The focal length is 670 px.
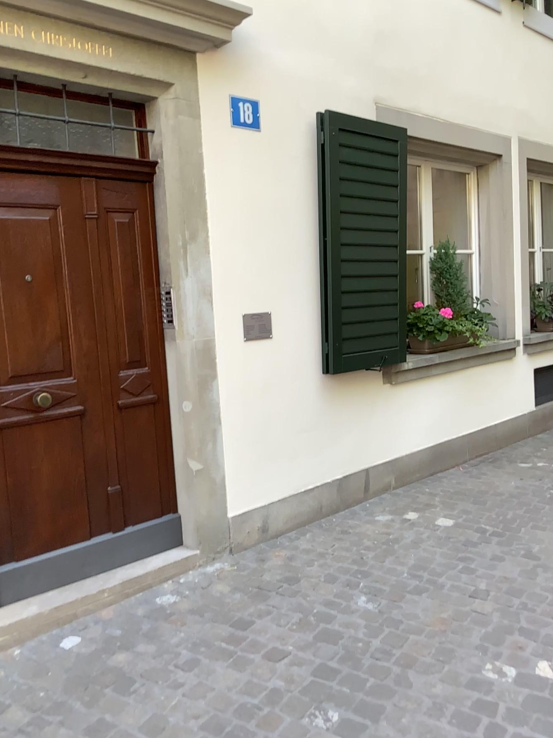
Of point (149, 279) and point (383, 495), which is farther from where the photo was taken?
point (383, 495)

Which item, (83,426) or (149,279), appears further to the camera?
(149,279)

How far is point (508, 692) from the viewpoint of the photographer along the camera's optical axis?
7.66 ft

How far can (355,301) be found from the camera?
4067 millimetres

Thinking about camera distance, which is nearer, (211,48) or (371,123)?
(211,48)

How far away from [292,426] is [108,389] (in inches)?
45.1

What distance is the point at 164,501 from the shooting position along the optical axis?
3474mm

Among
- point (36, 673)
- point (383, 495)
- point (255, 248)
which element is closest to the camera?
point (36, 673)

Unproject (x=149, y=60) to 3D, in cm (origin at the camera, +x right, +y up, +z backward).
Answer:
(-59, 144, -310)

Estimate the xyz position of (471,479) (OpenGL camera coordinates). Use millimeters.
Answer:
(1353, -770, -4638)

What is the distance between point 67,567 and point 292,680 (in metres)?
1.23

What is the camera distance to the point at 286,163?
374cm

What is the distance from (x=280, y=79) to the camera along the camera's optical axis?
3679 mm

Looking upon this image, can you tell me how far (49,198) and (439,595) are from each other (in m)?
2.51

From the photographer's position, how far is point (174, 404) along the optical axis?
3.37 meters

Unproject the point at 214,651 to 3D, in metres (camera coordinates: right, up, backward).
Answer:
(-0.24, -1.12, -2.63)

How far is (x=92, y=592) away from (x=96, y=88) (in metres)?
2.30

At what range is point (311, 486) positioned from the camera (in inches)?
157

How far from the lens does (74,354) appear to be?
3111 millimetres

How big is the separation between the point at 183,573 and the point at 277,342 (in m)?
1.34

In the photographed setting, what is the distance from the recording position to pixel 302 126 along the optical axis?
3796mm

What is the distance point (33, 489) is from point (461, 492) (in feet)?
8.87

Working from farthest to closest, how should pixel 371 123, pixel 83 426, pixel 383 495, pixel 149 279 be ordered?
pixel 383 495
pixel 371 123
pixel 149 279
pixel 83 426
